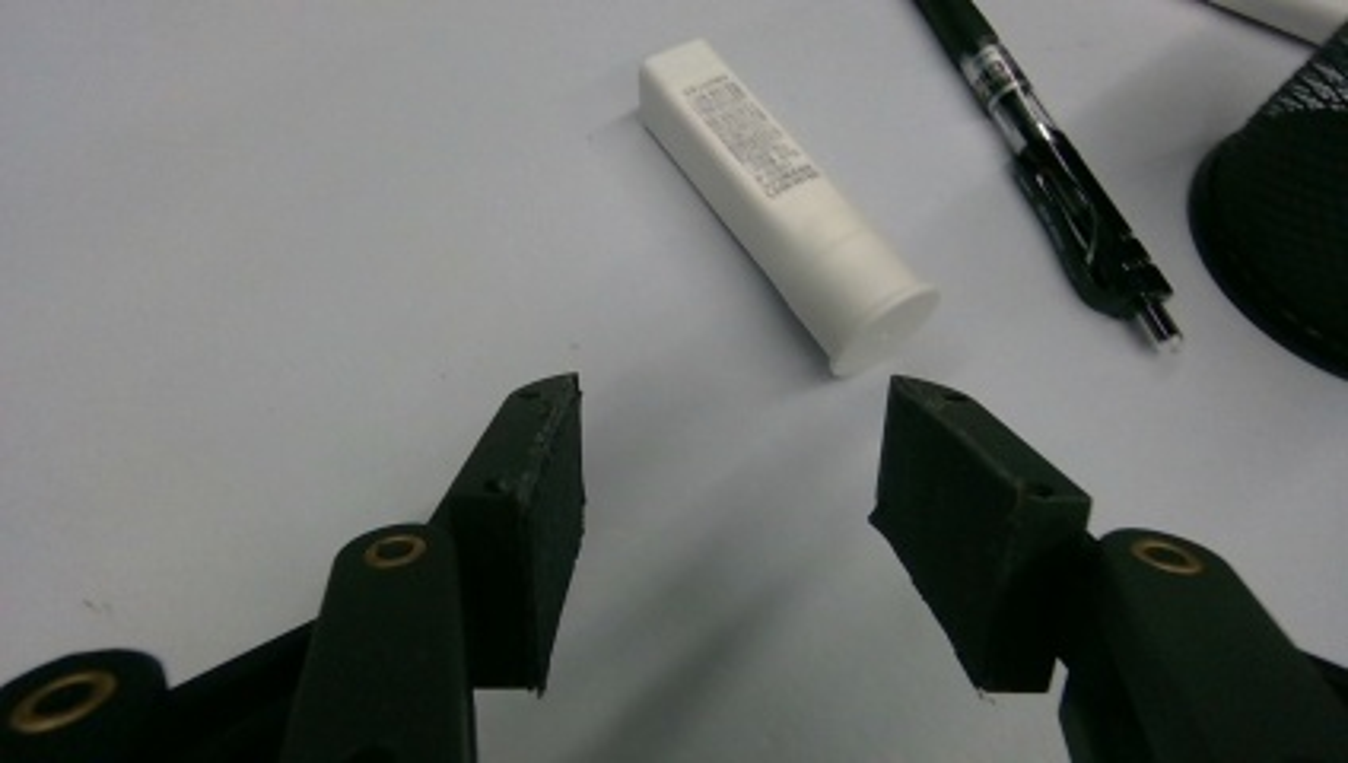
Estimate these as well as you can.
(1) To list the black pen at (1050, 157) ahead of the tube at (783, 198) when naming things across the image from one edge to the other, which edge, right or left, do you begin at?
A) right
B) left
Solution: A
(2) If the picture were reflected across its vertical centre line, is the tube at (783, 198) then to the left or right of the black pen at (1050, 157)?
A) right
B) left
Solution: A
